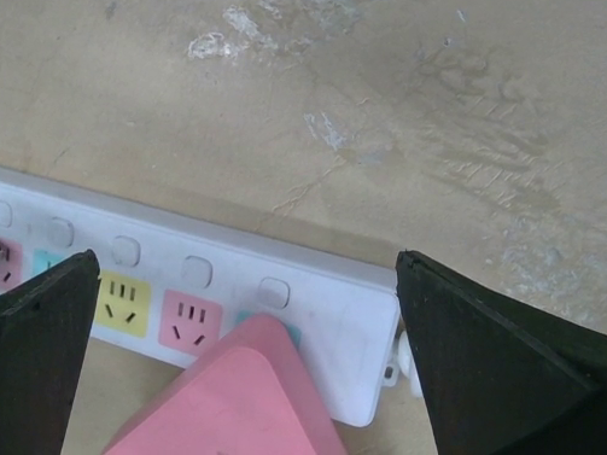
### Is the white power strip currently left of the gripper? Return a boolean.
true

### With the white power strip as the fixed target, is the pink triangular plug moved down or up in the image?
up

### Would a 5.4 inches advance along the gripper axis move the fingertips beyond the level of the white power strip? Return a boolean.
true

